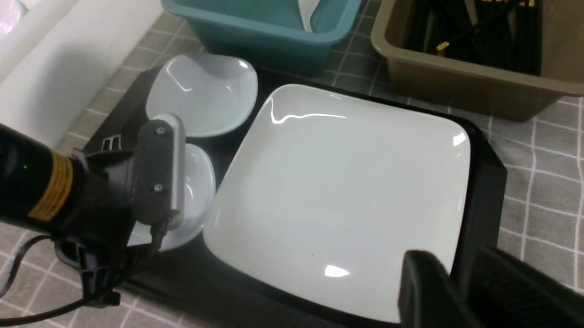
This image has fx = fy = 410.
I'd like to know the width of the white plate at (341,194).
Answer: 9.6 inches
